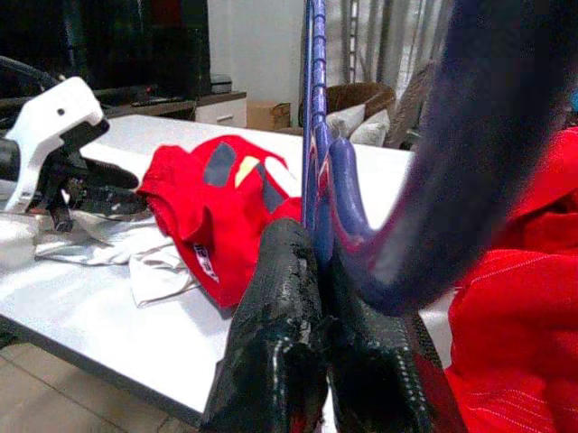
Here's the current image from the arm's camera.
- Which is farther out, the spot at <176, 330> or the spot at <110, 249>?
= spot at <110, 249>
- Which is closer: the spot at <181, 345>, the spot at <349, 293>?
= spot at <349, 293>
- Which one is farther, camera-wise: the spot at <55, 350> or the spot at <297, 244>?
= spot at <55, 350>
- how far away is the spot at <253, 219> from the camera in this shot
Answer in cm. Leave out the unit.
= 33.1
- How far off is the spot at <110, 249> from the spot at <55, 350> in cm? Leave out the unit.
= 10.2
